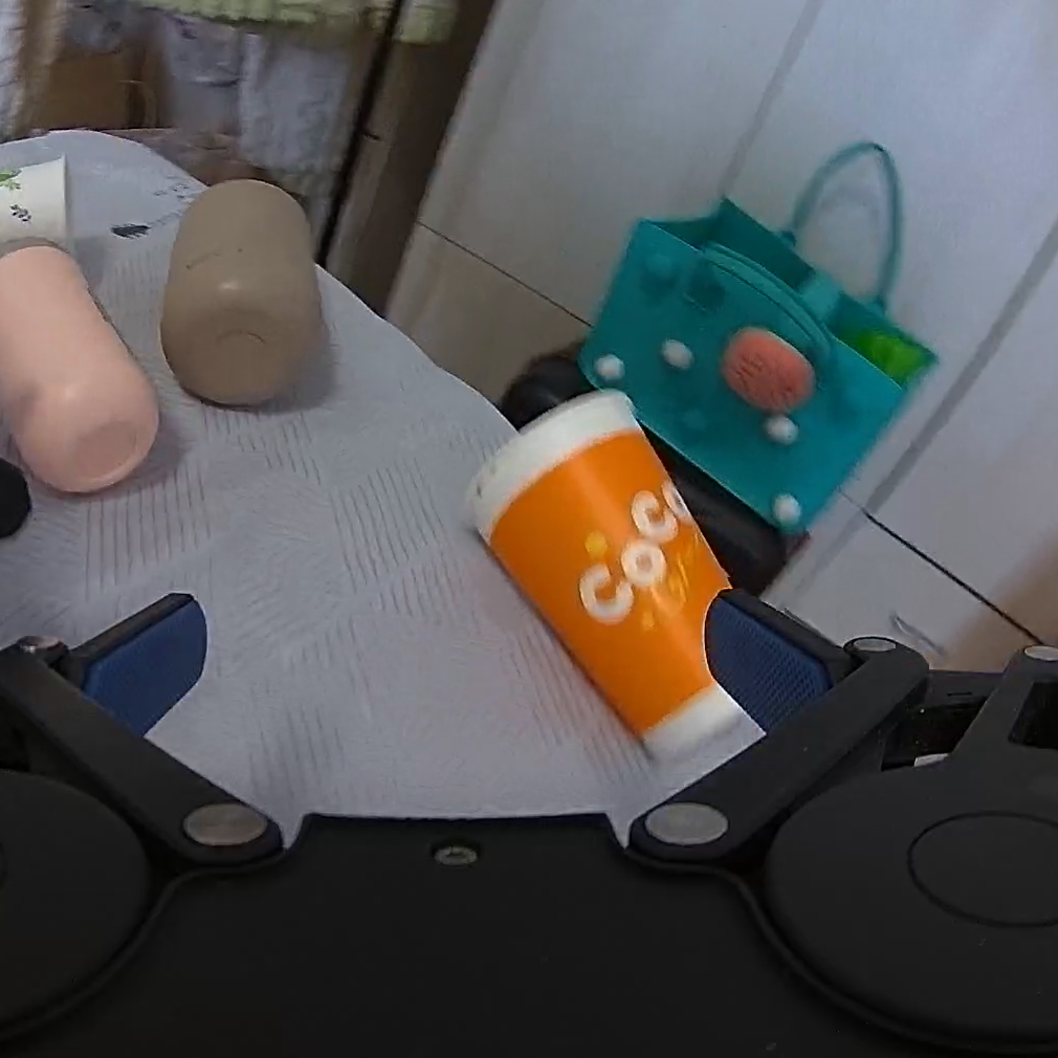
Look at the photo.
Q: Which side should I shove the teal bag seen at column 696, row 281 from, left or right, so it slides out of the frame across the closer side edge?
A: Left.
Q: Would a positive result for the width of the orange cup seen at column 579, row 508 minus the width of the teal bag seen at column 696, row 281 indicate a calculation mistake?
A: Yes.
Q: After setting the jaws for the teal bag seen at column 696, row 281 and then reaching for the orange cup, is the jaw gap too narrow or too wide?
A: Too wide.
